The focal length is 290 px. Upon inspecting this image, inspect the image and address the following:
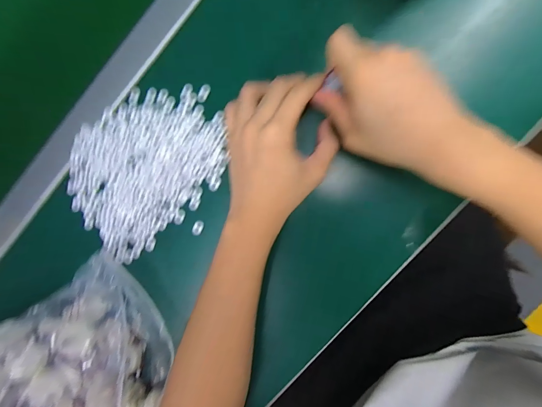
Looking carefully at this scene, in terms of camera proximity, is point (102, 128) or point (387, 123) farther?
point (102, 128)

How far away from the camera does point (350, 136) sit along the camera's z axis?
10.14 inches

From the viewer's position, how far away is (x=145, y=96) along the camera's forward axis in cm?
32.5

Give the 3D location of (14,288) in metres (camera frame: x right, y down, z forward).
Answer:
(-0.377, 0.125, 0.433)

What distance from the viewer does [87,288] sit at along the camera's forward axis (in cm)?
31.2

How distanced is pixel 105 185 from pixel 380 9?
35.4cm

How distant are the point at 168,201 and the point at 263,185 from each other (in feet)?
0.421

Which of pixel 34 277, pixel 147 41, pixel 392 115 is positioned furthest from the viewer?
pixel 34 277

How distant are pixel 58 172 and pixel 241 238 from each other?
0.248m

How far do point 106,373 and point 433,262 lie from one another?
0.459 meters

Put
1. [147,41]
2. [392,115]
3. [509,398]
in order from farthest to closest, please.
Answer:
[147,41] → [509,398] → [392,115]

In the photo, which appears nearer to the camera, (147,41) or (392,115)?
(392,115)

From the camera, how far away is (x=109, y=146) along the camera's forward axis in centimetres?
33.4

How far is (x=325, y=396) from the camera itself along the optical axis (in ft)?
1.448

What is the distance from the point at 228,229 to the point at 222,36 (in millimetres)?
209

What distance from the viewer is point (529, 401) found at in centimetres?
26.9

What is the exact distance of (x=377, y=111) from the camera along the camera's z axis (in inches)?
9.05

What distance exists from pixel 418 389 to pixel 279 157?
0.316 meters

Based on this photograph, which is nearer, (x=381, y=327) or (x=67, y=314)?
(x=67, y=314)

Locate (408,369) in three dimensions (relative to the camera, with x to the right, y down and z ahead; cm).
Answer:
(16.9, 20.3, 36.2)

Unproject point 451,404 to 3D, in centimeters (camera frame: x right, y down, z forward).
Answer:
(19.6, 21.8, 31.9)

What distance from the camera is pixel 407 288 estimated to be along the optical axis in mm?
461

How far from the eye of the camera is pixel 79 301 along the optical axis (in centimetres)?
31.3
